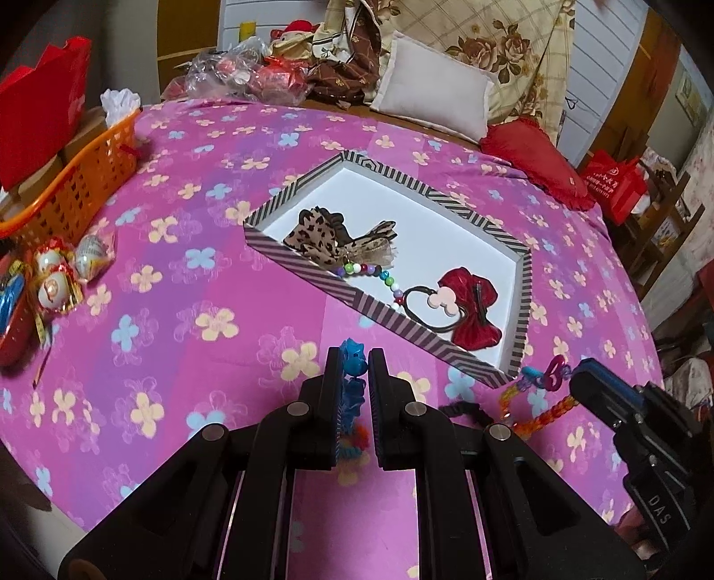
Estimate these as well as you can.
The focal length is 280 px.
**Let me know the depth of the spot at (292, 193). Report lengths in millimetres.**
330 mm or so.

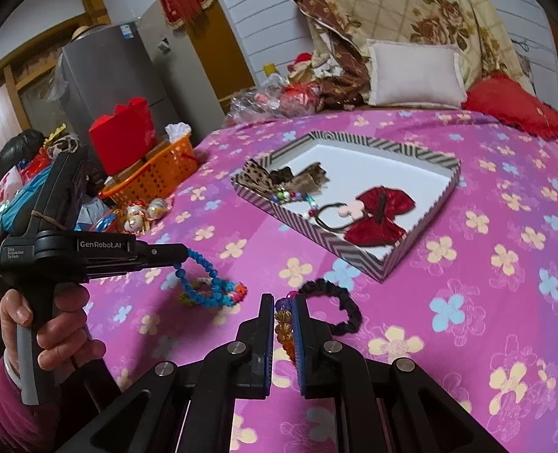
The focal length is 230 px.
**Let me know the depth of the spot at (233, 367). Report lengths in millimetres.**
64 mm or so.

